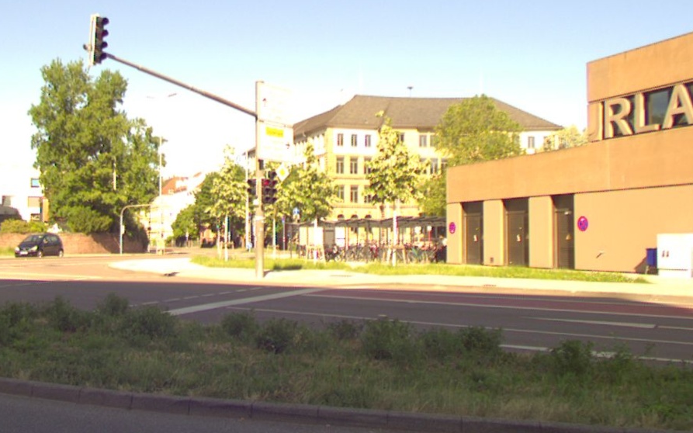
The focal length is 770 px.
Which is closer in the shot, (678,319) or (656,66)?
(678,319)

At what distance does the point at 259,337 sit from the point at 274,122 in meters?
16.7

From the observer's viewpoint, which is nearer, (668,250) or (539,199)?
(668,250)

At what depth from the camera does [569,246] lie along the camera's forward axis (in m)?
32.1

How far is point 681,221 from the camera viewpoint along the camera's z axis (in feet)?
88.7

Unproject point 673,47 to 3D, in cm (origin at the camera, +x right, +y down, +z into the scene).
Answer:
(1018, -526, 2729)

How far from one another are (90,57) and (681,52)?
19.1m

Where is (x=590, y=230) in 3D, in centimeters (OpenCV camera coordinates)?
(859, 48, 3047)

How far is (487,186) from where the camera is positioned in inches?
1411

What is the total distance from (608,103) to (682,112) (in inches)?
120

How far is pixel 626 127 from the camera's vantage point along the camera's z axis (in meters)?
29.2

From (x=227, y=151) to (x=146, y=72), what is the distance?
68.2 feet

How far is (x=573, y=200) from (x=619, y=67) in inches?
203

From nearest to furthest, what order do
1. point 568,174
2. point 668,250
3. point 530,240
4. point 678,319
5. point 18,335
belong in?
point 18,335 → point 678,319 → point 668,250 → point 568,174 → point 530,240

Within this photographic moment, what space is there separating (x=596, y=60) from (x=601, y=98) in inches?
53.6

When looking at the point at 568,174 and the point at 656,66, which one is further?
the point at 568,174

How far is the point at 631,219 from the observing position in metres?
28.9

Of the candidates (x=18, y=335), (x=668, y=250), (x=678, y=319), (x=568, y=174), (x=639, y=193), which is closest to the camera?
(x=18, y=335)

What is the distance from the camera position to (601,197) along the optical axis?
98.6 feet

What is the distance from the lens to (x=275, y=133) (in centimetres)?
2513

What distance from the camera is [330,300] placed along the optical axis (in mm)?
16142

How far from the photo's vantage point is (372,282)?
887 inches

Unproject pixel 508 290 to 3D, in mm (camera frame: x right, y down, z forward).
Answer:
(3893, 1793, 20458)
